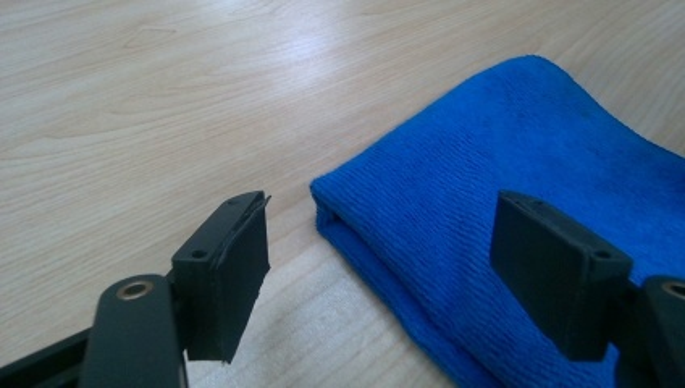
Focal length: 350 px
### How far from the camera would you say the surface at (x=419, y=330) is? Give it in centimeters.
12.3 centimeters

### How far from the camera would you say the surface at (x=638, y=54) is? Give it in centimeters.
24.0 centimeters

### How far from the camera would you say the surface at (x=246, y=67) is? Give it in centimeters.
20.7 centimeters

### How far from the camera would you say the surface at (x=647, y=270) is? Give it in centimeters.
11.8 centimeters

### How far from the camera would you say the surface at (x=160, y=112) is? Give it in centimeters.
18.3 centimeters

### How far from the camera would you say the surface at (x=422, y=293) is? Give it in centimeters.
12.1 centimeters

